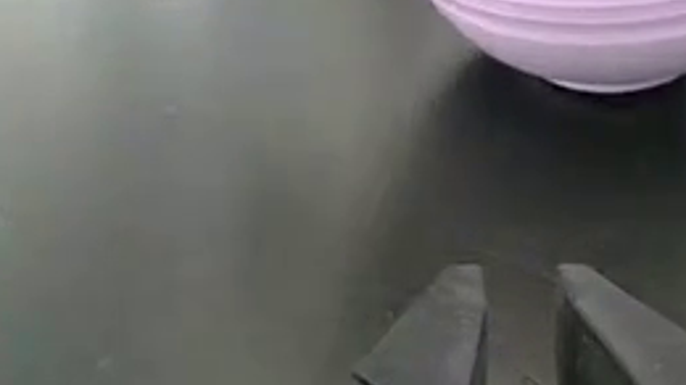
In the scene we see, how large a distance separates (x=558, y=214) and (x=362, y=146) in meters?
0.075

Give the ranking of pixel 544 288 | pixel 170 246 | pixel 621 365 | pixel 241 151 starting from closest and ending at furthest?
pixel 621 365 < pixel 544 288 < pixel 170 246 < pixel 241 151

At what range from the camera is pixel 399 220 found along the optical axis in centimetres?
27.3

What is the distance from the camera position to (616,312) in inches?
3.41

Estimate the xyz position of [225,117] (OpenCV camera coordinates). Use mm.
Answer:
(-43, -28, 327)

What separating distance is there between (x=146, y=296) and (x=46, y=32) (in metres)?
0.178

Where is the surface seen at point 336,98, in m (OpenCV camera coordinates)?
(-0.002, -0.036, 0.326)

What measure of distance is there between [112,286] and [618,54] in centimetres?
17.1

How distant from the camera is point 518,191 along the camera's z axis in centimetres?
27.6

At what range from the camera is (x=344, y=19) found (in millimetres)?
369

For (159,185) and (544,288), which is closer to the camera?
(544,288)

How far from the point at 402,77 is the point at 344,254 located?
95 millimetres

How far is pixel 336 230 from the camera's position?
0.274 m

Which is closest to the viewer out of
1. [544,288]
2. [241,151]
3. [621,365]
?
[621,365]

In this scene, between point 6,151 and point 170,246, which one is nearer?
point 170,246

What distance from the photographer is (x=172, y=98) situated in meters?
0.340

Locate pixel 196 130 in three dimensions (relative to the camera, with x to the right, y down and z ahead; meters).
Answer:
(-0.053, -0.023, 0.323)

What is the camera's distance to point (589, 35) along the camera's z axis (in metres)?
0.251

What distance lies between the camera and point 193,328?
25.2cm

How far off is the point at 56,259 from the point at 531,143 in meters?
0.160

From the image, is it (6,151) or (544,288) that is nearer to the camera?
(544,288)

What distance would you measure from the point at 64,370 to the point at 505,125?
162 mm

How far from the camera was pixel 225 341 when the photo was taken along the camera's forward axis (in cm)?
24.7
